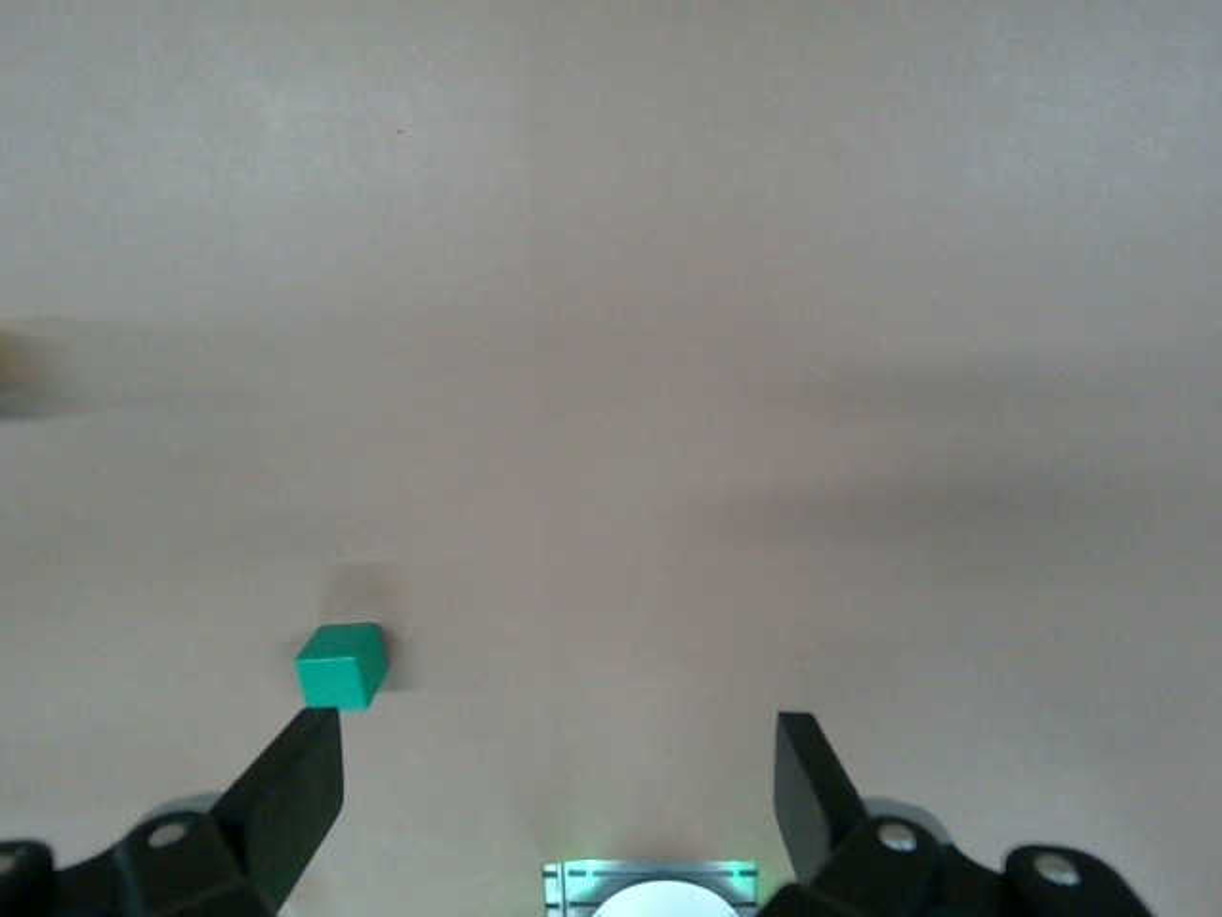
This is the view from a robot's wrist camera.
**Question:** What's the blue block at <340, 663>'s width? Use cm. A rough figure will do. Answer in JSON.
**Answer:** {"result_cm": 7}

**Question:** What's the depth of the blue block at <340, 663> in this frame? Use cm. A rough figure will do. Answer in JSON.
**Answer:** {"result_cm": 56}

